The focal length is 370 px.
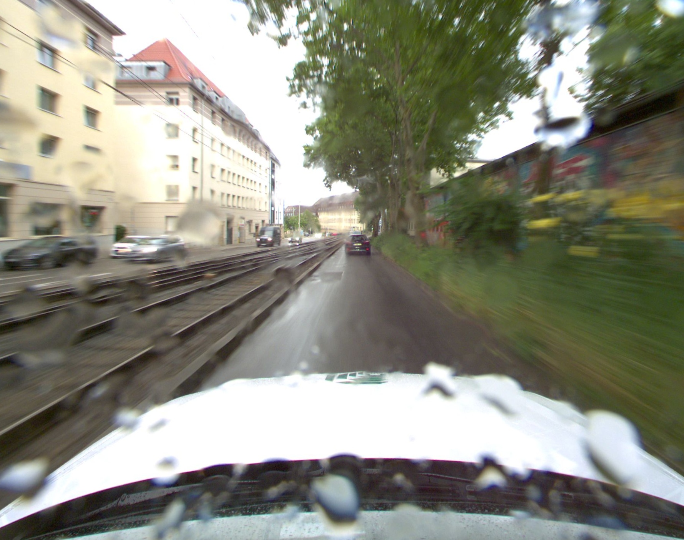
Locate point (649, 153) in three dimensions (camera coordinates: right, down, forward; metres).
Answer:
(6.88, -2.57, 7.95)

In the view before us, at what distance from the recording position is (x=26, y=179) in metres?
21.7

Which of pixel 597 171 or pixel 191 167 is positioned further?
pixel 191 167

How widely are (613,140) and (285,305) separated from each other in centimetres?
913

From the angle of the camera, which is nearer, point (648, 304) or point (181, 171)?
point (648, 304)

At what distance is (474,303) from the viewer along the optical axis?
6328 millimetres

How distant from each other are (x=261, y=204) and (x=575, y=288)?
2474 inches

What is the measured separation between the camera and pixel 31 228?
73.1ft

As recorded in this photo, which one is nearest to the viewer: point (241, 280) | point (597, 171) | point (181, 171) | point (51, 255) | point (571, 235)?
point (571, 235)

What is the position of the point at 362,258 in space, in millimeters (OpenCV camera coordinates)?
(1210, -694, 21297)

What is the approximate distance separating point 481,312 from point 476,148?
2310 centimetres

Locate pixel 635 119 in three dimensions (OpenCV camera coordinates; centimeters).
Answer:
(690, -349, 830)

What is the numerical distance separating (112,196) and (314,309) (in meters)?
28.9

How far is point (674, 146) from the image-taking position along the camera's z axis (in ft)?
23.9

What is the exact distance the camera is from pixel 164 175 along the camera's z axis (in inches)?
1402

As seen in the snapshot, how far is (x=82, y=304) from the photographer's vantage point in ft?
25.5

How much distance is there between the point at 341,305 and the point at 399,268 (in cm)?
762

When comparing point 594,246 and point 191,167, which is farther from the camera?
point 191,167

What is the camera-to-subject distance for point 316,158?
173 ft

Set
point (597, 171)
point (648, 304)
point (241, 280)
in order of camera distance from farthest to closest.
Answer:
point (241, 280) → point (597, 171) → point (648, 304)

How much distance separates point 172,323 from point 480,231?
261 inches

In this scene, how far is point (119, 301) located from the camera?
27.9ft

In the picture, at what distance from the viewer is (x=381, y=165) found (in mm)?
34455
